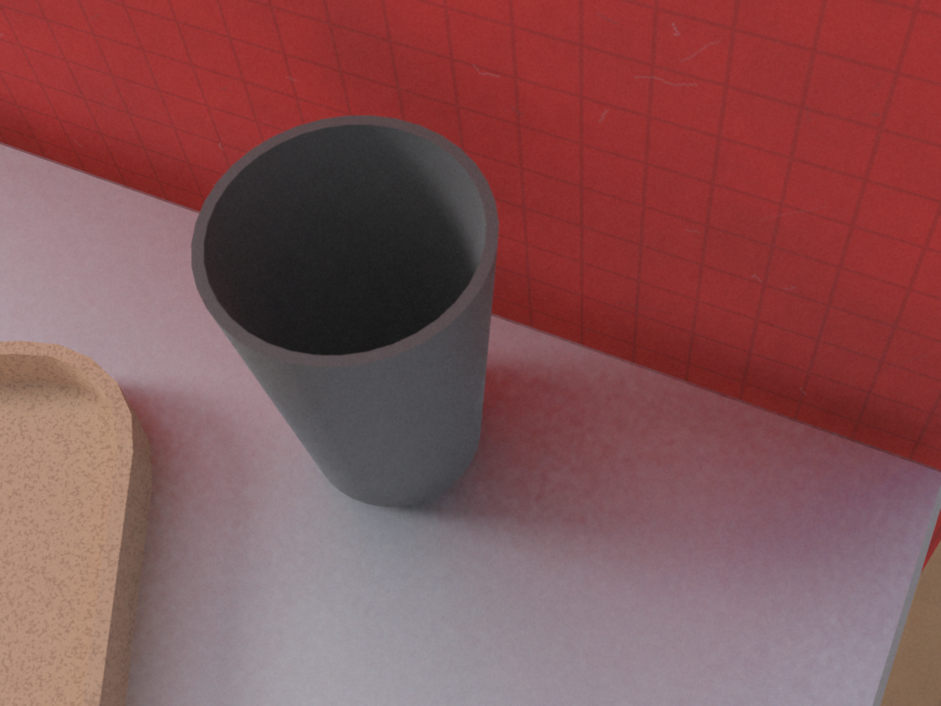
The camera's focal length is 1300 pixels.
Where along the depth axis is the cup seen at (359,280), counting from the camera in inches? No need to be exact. 14
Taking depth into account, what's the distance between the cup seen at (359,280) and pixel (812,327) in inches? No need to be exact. 5
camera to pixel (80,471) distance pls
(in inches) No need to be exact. 15
